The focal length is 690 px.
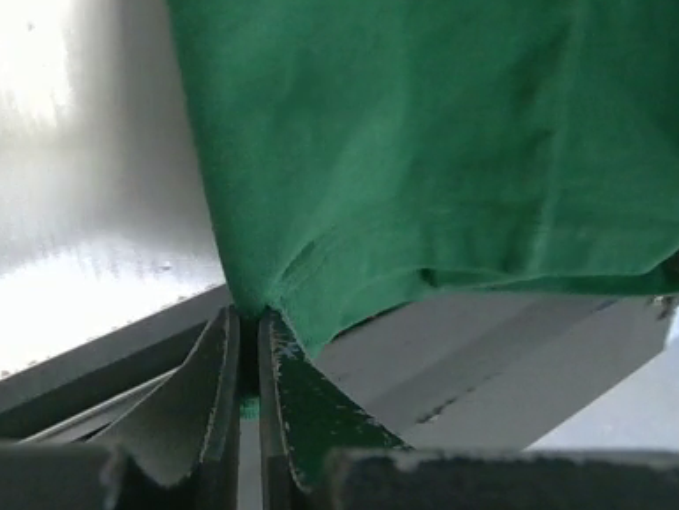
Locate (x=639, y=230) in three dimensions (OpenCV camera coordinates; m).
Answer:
(0.103, -0.009, 0.256)

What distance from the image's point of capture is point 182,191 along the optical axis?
17.3cm

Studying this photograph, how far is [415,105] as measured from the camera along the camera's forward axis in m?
0.212

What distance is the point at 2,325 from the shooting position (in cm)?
15.7

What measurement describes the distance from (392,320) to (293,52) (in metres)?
0.109

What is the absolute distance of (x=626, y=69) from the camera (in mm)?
254

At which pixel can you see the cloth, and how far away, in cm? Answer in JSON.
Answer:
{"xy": [448, 55], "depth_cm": 21.4}

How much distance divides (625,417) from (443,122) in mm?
281

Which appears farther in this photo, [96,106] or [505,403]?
[505,403]

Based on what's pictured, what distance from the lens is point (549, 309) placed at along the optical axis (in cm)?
31.3

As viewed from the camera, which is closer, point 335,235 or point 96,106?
point 96,106

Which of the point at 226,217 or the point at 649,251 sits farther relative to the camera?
the point at 649,251

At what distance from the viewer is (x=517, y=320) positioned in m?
0.300

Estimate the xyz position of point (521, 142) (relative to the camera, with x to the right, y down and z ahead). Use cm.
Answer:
(5.9, -3.7, 23.8)

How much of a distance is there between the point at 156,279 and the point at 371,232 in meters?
0.071

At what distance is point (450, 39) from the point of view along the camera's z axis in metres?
0.212

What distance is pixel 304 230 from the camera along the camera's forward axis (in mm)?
196

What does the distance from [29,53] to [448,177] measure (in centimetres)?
13.8
